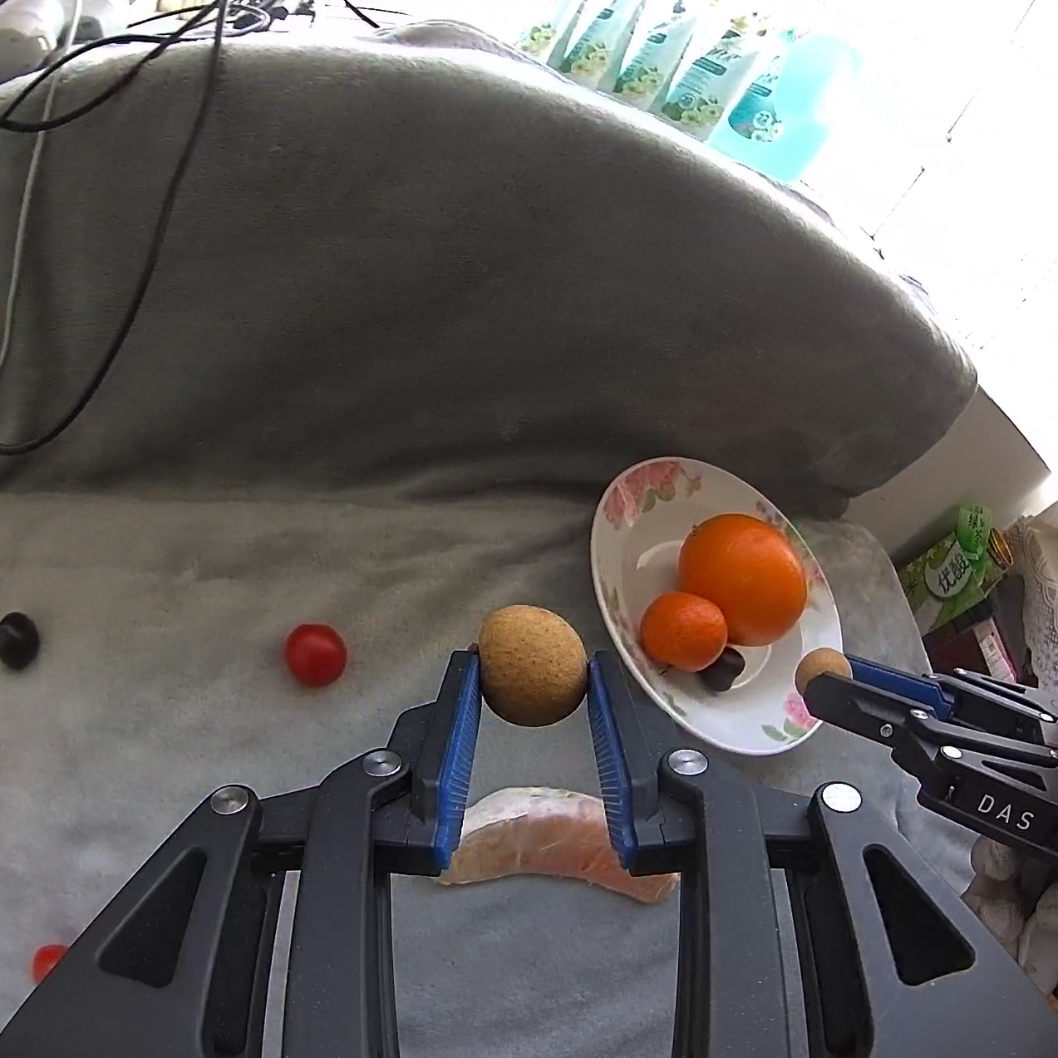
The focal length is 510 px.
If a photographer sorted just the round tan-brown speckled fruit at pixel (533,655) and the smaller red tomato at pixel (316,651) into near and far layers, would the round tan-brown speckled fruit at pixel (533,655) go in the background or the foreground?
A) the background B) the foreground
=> B
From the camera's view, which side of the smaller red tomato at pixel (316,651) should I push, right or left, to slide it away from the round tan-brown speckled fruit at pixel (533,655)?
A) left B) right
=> B
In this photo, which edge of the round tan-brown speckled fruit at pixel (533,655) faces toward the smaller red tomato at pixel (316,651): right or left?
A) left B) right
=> A
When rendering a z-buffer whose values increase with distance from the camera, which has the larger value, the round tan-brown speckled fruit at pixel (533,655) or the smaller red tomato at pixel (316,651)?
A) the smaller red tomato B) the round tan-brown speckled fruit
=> A
